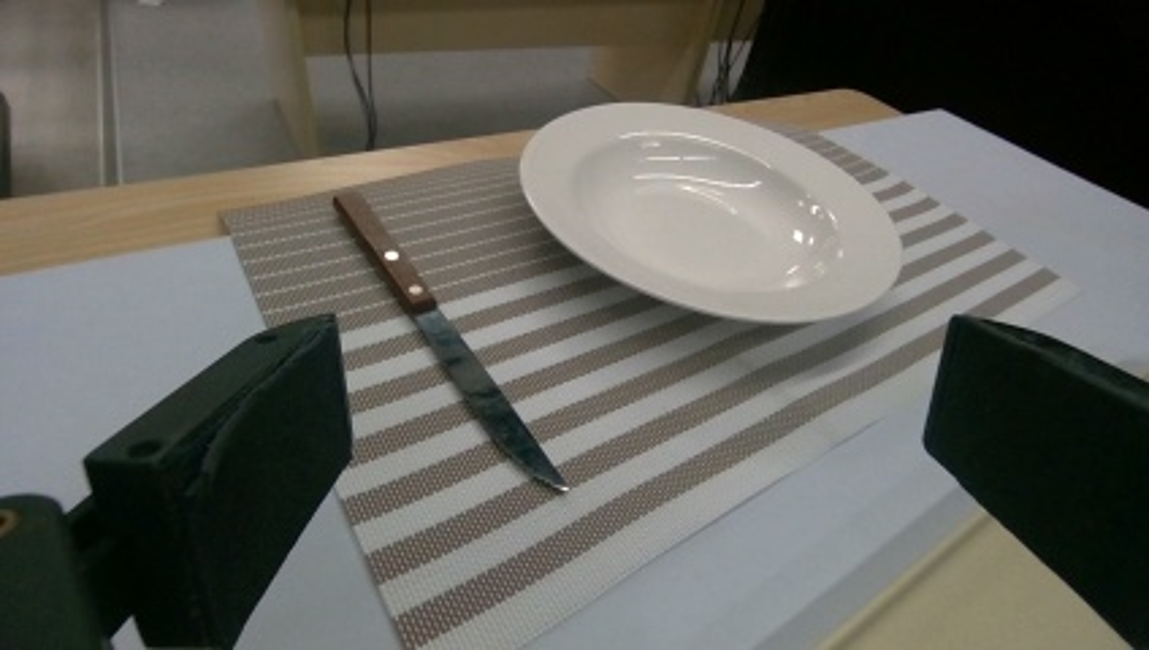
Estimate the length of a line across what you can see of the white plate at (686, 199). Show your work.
Real size ≈ 20.6 cm
Opposite edges: (526, 151), (896, 275)
Size in the image = sqrt((896 - 526)^2 + (275 - 151)^2) = 390 px
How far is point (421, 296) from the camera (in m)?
0.271
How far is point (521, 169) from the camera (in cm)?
31.4
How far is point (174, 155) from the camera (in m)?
1.579
